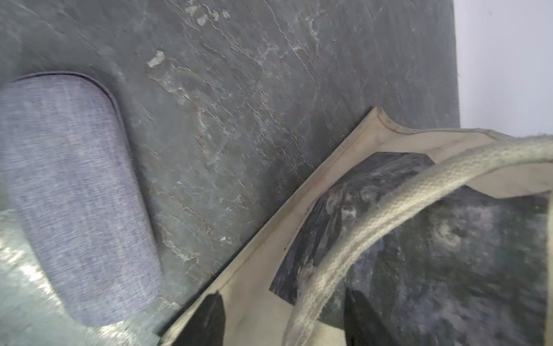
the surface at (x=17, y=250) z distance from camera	174 millimetres
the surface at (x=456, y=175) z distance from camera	125 millimetres
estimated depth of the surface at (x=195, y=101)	220 millimetres
